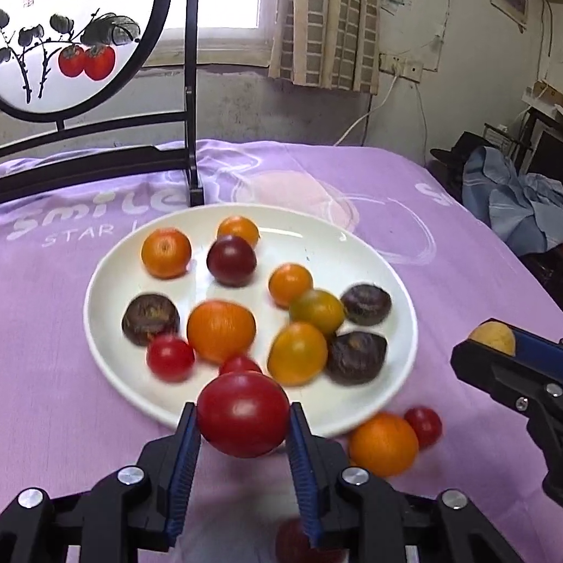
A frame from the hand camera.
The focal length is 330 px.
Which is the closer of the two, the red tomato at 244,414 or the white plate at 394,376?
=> red tomato
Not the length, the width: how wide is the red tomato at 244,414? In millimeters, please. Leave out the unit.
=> 30
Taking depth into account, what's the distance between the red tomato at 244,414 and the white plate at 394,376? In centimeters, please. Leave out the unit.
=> 14.0
